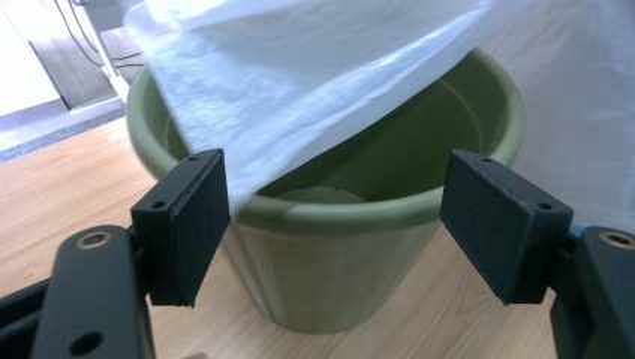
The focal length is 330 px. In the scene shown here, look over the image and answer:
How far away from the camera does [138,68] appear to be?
181.3 centimetres

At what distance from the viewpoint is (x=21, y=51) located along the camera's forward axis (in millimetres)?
1356

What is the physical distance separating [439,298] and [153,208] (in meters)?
0.290

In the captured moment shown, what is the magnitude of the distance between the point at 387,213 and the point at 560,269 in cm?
5.7

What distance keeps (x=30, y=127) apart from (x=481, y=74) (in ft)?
6.220

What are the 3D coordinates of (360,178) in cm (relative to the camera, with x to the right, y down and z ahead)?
(4.7, 0.0, 34.8)

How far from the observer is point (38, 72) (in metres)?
1.417

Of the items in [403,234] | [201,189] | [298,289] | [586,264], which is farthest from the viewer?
[298,289]

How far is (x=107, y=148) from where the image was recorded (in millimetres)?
436

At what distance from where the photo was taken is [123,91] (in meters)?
1.583

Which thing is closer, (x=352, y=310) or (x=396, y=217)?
(x=396, y=217)

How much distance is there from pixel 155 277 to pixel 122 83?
1.889 metres

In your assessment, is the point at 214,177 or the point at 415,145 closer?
the point at 214,177

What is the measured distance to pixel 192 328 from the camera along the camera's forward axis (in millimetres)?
276

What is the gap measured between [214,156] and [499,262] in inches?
3.27

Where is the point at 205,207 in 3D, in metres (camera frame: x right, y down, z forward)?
(-0.030, 0.008, 0.088)

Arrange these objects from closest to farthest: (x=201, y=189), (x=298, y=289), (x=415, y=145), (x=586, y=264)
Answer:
(x=586, y=264) < (x=201, y=189) < (x=298, y=289) < (x=415, y=145)

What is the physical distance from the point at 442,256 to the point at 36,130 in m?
1.809

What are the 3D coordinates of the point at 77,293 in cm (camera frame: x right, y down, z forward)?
(-4.1, 2.0, 5.5)

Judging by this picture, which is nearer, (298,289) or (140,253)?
(140,253)

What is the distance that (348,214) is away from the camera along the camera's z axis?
11.8 cm

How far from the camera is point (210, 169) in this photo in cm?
9.1

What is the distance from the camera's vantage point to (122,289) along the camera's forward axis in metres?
0.056
